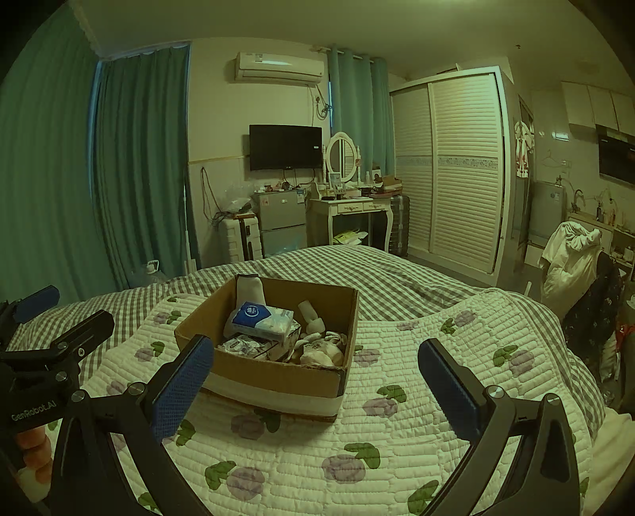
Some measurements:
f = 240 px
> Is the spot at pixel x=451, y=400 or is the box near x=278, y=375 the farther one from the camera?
Of the spot at pixel x=451, y=400 and the box near x=278, y=375, the one with the larger depth is the box near x=278, y=375.
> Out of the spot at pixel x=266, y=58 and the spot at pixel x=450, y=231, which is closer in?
Of the spot at pixel x=266, y=58 and the spot at pixel x=450, y=231, nearest the camera position is the spot at pixel x=266, y=58.
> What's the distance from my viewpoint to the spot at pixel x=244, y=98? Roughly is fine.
The depth at the spot at pixel x=244, y=98 is 1.8 metres.
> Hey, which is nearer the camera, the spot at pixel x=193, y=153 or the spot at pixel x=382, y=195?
Of the spot at pixel x=193, y=153 and the spot at pixel x=382, y=195, the lower depth value goes to the spot at pixel x=193, y=153.
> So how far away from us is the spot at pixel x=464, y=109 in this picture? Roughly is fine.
In camera coordinates, the spot at pixel x=464, y=109 has a depth of 1.6 metres.
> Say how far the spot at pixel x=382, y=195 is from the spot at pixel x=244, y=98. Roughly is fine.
The actual distance between the spot at pixel x=382, y=195 and the spot at pixel x=244, y=98 is close to 1.6 metres.
